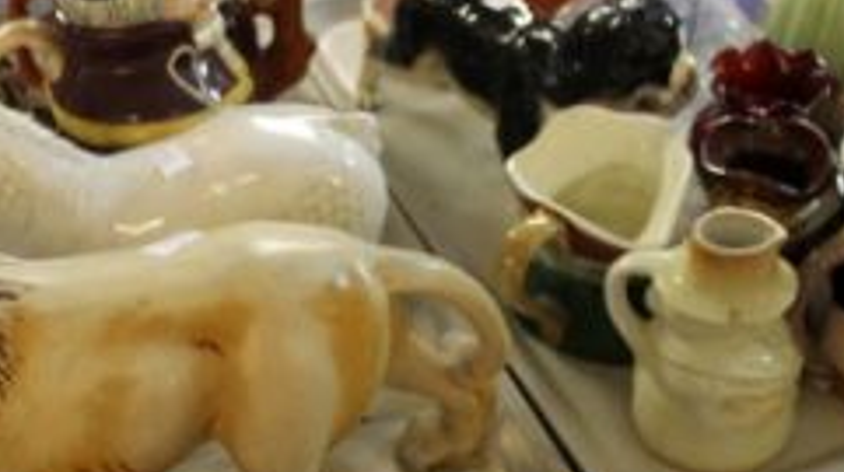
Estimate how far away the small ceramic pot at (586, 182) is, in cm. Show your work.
Opposite edges: (507, 181), (693, 181)
Actual span ≈ 10.9 cm
Span in the image = 693 − 507 = 186 px
Focal length ≈ 1390 px
Distance from the camera = focal length × actual span ÷ span in the image = 1390 × 10.9 ÷ 186 = 81.5 cm
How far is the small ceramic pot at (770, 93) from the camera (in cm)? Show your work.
Opposite edges: (707, 79), (841, 91)
Actual span ≈ 8.1 cm
Span in the image = √((841 − 707)² + (91 − 79)²) = 135 px
Distance from the camera = focal length × actual span ÷ span in the image = 1390 × 8.1 ÷ 135 = 83.4 cm
